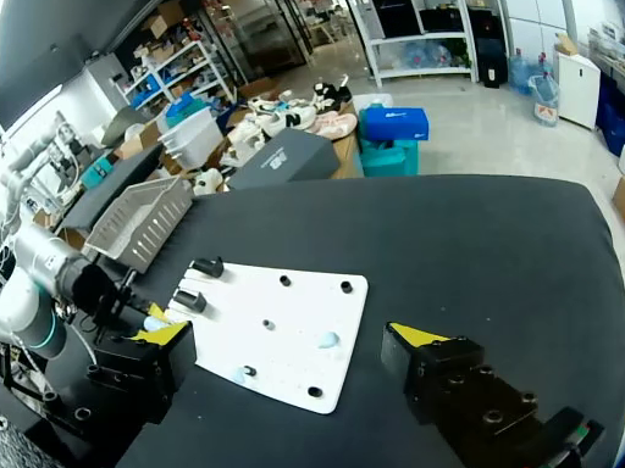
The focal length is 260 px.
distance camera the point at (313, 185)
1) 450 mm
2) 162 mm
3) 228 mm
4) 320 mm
1
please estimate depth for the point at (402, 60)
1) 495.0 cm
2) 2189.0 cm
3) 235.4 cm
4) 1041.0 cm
3
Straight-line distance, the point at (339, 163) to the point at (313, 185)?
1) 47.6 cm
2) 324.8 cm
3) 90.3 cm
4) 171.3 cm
1
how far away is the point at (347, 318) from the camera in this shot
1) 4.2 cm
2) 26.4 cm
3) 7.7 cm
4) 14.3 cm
2
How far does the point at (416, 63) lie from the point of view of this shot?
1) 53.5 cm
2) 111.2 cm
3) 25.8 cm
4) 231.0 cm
4
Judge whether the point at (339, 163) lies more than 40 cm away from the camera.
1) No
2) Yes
2
